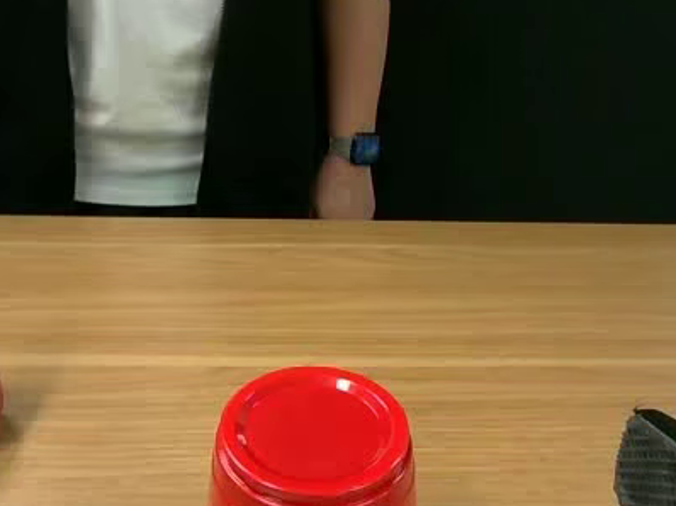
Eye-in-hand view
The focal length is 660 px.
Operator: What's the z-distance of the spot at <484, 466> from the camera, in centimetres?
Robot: 36.3cm
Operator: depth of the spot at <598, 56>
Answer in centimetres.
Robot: 79.4cm
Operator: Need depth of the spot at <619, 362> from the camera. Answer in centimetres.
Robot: 45.3cm
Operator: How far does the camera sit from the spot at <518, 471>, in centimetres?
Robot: 36.1cm
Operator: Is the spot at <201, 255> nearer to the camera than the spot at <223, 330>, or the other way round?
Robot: The spot at <223, 330>
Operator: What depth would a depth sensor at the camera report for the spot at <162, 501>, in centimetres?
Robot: 32.9cm
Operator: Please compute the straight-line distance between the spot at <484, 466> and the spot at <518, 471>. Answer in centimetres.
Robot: 1.7cm
